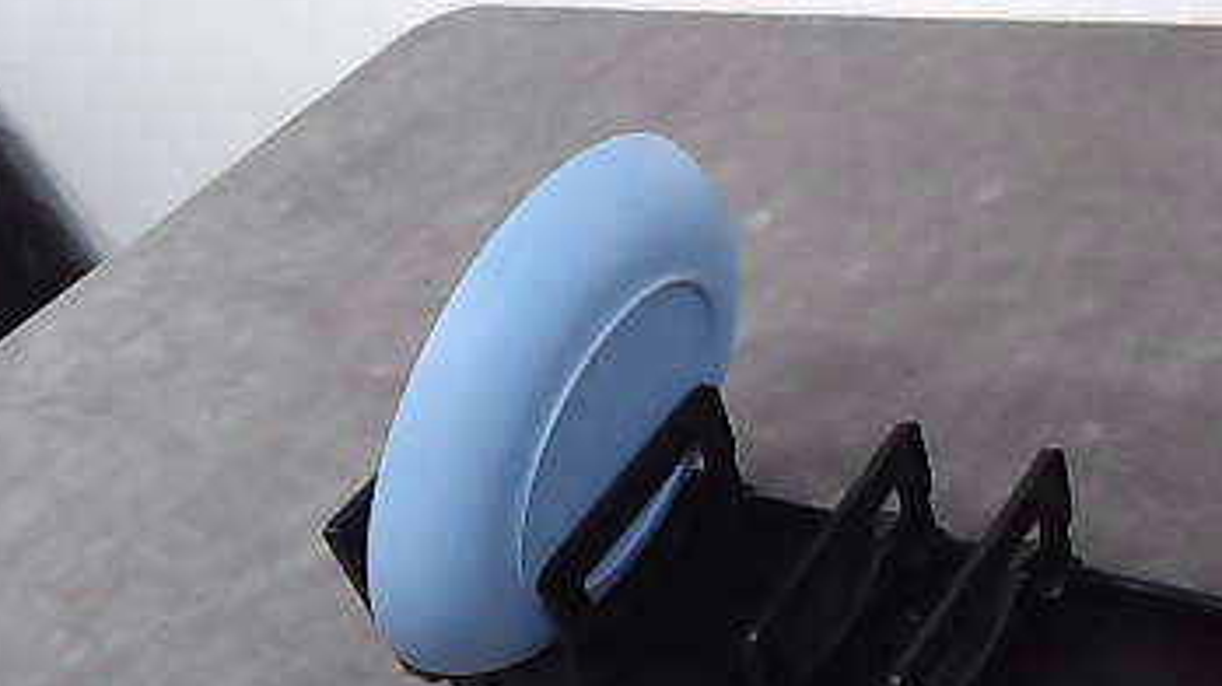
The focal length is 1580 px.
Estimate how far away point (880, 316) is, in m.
0.700
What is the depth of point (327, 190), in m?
0.977
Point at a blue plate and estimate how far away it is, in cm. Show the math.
Position in the image: (589, 309)
Edges: (389, 637), (696, 168)
Span in the image = √((696 − 389)² + (637 − 168)²) = 561 px
Physical span ≈ 18.2 cm
Distance from the camera = focal length × physical span / span in the image = 1580 × 18.2 / 561 = 51.3 cm
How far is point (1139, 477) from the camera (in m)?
0.576
